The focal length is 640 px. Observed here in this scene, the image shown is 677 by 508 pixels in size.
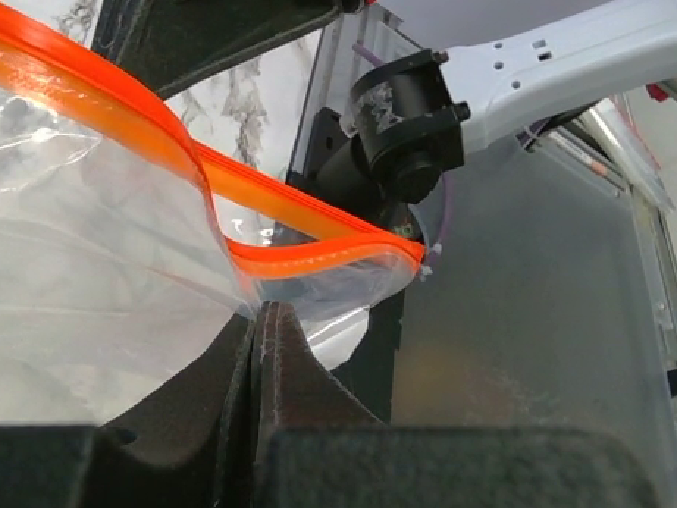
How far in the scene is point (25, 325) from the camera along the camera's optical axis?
34.2cm

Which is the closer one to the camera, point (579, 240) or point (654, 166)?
point (579, 240)

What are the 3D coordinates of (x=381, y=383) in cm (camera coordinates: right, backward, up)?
(3.1, -48.8, -9.8)

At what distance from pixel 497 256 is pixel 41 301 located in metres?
0.45

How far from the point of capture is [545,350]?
638mm

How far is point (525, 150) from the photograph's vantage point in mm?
798

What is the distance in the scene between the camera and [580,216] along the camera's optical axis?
0.81m

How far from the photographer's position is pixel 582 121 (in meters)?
0.94

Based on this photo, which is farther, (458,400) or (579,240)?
(579,240)

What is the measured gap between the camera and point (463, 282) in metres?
0.60

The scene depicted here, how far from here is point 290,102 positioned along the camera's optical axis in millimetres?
580

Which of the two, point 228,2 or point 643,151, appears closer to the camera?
point 228,2

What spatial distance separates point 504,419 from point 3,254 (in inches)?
16.31

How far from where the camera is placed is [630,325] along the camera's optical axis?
29.76 inches

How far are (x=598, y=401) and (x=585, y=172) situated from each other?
34.3 cm

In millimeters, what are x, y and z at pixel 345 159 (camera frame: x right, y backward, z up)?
(5, -498, 74)

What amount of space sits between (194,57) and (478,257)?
491mm
